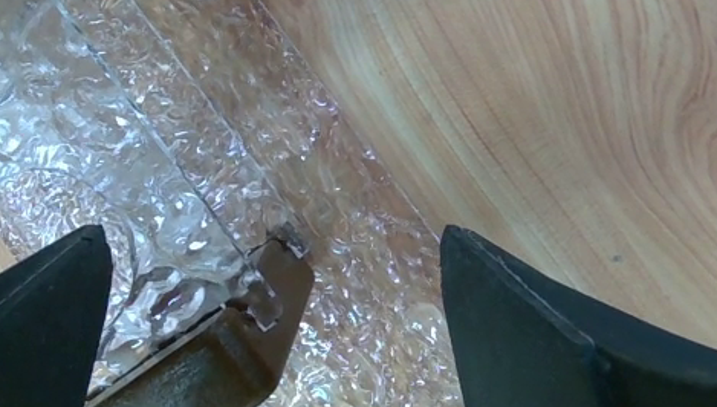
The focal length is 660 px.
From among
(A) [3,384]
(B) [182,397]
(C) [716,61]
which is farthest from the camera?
(C) [716,61]

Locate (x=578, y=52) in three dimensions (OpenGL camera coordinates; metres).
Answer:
(0.062, 0.044, -0.195)

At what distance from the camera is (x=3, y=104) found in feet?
0.430

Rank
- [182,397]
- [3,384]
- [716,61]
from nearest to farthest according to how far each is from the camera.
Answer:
[3,384]
[182,397]
[716,61]

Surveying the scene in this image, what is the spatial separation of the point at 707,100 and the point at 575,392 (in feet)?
0.464

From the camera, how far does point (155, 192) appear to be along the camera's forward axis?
13.6 centimetres

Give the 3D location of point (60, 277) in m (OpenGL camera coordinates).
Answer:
(-0.053, -0.013, -0.112)

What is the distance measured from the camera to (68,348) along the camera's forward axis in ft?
0.383

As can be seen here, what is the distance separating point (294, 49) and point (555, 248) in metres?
0.099

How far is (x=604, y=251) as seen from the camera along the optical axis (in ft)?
0.677

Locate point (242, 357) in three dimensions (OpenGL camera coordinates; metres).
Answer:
(-0.024, -0.031, -0.131)

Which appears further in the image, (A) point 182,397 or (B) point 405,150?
(B) point 405,150

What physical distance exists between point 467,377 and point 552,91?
0.099 meters

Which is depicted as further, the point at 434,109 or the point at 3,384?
the point at 434,109

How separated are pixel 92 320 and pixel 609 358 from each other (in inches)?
3.85

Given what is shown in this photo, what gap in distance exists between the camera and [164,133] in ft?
0.667

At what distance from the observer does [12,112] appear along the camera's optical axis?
0.431 feet

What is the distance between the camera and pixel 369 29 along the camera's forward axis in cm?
19.6

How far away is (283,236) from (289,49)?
2.29 inches

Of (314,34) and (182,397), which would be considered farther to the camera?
(314,34)

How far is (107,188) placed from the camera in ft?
0.444

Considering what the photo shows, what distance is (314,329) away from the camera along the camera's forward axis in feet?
0.703
